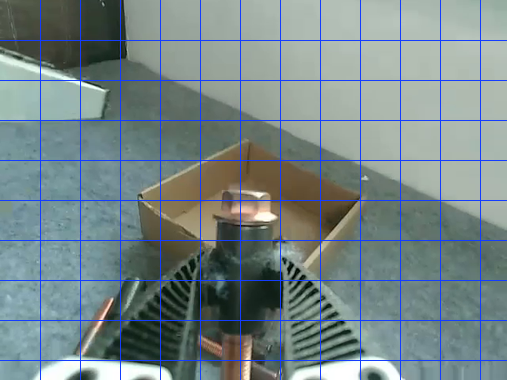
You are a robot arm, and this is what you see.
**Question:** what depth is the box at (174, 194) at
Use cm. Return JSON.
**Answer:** {"answer_cm": 33.8}

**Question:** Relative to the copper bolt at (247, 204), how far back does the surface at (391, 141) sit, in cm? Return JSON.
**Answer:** {"answer_cm": 35.6}

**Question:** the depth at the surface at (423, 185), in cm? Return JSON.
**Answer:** {"answer_cm": 46.0}

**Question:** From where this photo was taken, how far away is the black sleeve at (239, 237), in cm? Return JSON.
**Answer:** {"answer_cm": 10.4}

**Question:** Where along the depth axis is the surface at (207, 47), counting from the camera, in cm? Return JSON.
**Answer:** {"answer_cm": 58.5}

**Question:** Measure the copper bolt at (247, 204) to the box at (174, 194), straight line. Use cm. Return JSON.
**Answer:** {"answer_cm": 24.7}

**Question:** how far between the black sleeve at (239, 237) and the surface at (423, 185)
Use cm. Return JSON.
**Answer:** {"answer_cm": 41.5}

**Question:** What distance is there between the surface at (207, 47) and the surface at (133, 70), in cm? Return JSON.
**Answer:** {"answer_cm": 18.4}

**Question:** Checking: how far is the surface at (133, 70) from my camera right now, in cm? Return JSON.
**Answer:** {"answer_cm": 68.3}

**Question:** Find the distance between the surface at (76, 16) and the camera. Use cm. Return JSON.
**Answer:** {"answer_cm": 62.6}

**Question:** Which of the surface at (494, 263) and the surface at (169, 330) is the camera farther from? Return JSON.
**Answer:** {"answer": "surface at (494, 263)"}

